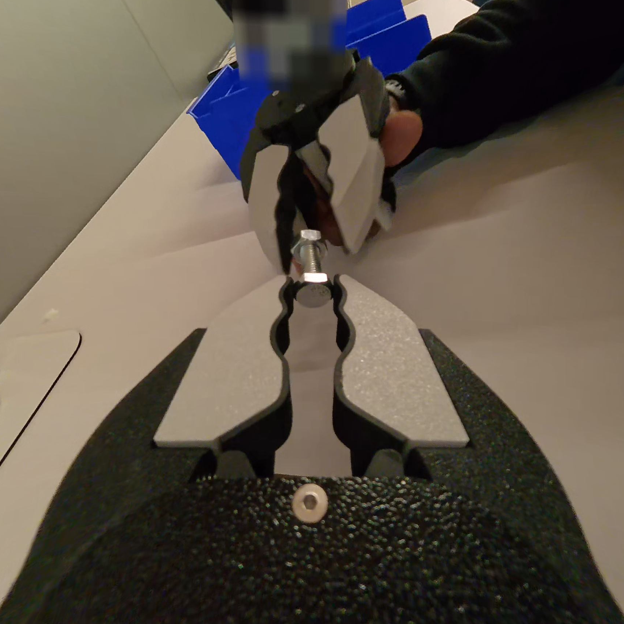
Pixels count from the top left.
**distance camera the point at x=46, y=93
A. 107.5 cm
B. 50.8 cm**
B.

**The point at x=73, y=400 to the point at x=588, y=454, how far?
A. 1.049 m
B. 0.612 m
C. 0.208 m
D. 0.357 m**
D.

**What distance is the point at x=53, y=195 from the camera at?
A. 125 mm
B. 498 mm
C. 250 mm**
B.

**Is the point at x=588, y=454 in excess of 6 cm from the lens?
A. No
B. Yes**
B.

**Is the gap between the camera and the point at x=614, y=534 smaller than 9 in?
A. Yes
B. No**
A.

